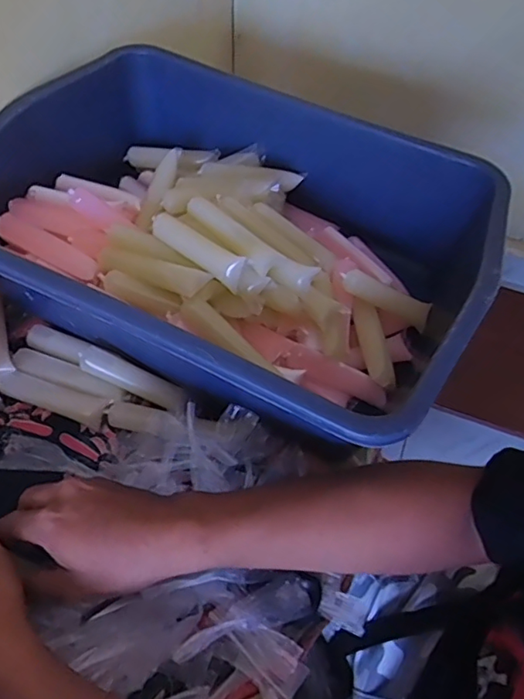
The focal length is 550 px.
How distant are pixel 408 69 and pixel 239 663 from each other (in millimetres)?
991

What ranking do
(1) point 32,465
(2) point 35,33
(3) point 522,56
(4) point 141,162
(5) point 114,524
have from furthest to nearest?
(3) point 522,56
(4) point 141,162
(2) point 35,33
(1) point 32,465
(5) point 114,524

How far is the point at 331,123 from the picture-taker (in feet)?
1.959

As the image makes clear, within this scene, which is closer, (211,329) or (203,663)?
(203,663)

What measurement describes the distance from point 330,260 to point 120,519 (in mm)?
336

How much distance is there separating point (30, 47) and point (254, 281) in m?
0.351

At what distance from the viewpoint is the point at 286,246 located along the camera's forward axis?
0.567 meters

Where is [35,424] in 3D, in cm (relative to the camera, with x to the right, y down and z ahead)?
(-21.6, 7.2, 52.5)

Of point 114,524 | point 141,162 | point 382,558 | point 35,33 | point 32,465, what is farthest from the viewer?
point 141,162

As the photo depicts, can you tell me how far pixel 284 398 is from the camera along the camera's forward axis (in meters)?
0.399

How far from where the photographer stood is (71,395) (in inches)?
20.87

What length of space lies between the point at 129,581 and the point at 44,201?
40.1cm

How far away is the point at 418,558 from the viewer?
1.395 feet

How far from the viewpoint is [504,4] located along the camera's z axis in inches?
29.24

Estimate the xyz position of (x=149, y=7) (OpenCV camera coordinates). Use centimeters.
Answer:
(-18.1, -55.1, 88.6)

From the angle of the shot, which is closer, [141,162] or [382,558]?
[382,558]

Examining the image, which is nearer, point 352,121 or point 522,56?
point 352,121

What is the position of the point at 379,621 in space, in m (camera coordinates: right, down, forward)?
(0.117, 0.271, 0.549)

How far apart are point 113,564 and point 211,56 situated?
918mm

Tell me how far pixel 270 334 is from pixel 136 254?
149 mm

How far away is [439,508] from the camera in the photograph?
0.424 meters

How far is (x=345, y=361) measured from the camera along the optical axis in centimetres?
55.1

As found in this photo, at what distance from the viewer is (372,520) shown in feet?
1.367
